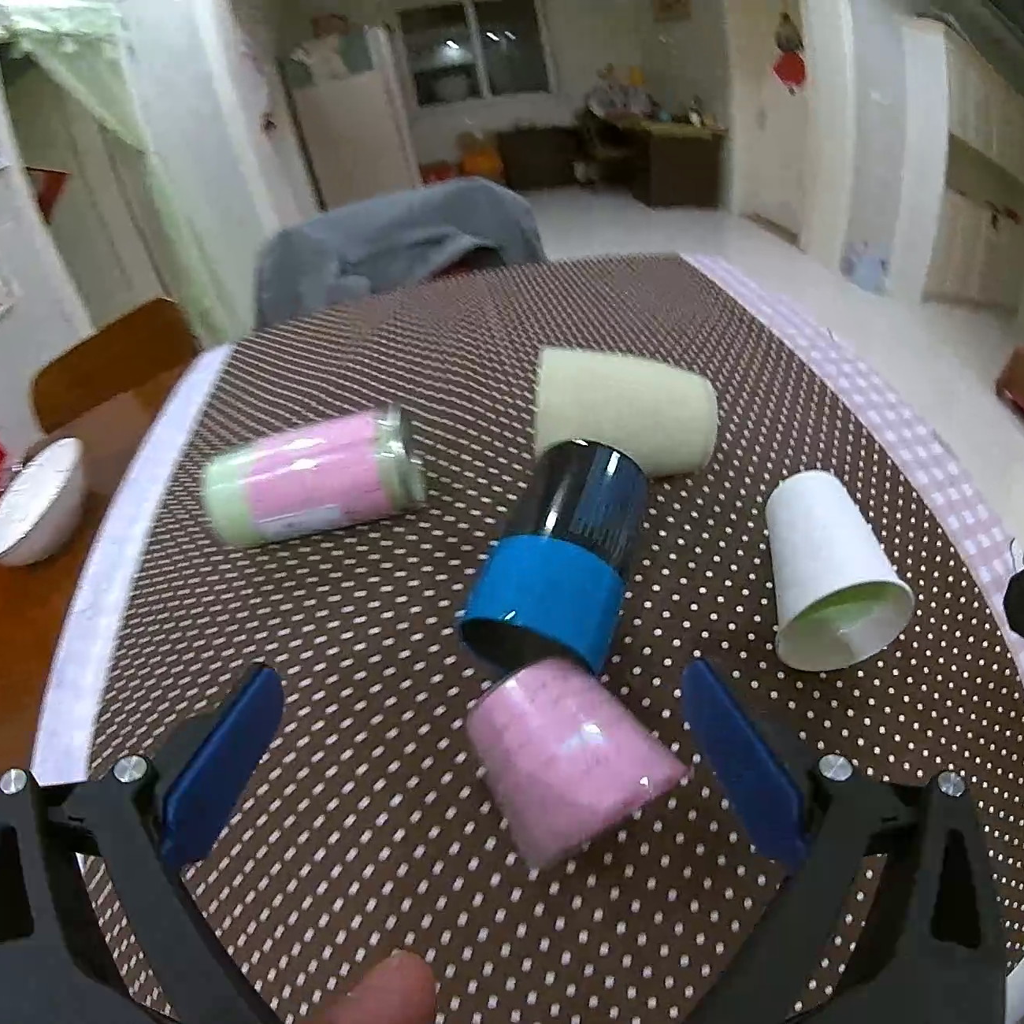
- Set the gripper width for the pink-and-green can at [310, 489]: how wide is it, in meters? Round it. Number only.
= 0.06
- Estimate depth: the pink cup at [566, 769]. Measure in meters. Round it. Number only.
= 0.15
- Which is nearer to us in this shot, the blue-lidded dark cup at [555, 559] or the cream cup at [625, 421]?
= blue-lidded dark cup
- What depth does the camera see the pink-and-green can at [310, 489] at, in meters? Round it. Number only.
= 0.26
